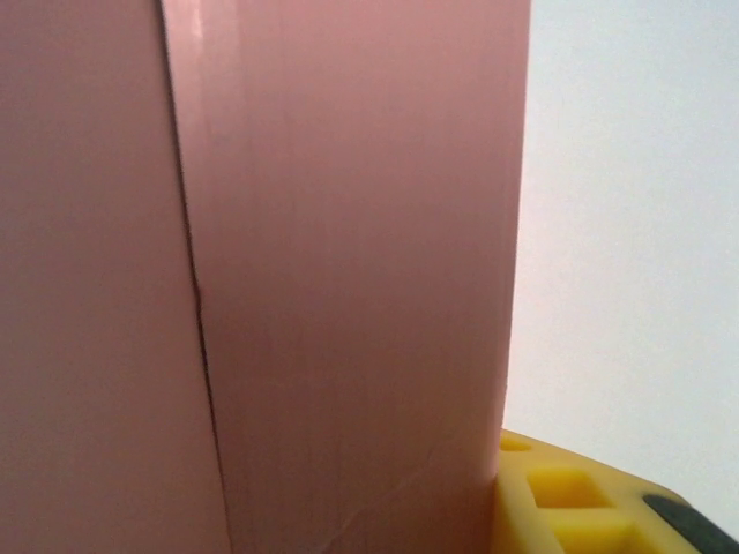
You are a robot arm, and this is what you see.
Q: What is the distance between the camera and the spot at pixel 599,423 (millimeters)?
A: The spot at pixel 599,423 sits about 191mm away.
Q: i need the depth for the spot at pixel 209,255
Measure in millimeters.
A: That's 47mm.
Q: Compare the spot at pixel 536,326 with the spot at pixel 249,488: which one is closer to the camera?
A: The spot at pixel 249,488 is nearer the lens.
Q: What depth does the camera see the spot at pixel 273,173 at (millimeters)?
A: Around 48mm.
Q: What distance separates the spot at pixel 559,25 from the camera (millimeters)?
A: That's 209mm.
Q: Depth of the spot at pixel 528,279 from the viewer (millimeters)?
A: Maybe 207mm.
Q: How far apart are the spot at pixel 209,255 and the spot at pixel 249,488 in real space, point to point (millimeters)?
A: Around 28mm, point to point.
